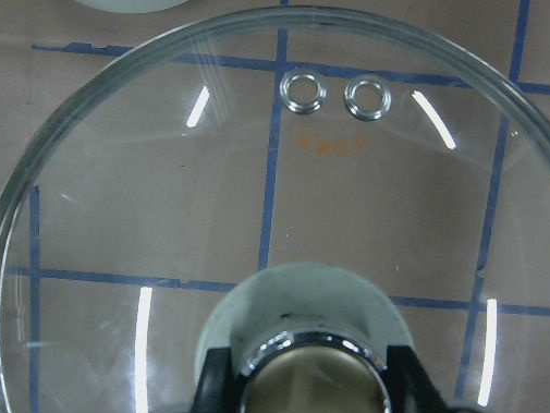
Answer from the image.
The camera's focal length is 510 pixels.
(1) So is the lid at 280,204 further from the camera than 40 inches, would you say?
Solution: nope
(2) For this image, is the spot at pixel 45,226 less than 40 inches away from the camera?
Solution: yep
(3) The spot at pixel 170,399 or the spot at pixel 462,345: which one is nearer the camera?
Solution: the spot at pixel 170,399
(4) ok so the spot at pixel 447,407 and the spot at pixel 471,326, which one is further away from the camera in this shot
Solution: the spot at pixel 471,326
